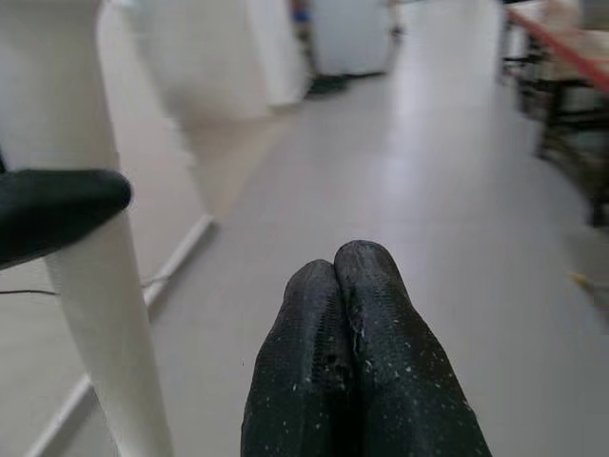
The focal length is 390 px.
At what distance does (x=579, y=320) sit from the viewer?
95.8 centimetres

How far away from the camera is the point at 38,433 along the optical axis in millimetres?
958

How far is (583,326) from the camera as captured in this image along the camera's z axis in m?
0.947

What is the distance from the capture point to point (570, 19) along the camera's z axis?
985 mm
